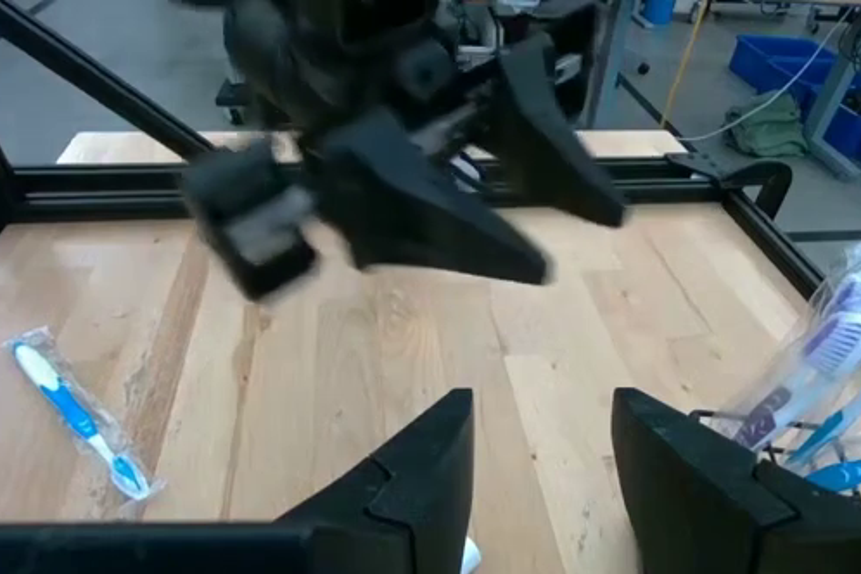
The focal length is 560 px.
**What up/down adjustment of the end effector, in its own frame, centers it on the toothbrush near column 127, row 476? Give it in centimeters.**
down: 14.6 cm

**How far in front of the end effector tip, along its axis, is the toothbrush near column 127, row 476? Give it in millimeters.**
about 172 mm

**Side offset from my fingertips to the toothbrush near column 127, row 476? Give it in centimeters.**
left: 22.2 cm

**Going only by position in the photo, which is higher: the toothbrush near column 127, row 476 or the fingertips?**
the fingertips

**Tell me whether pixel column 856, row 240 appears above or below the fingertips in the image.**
above

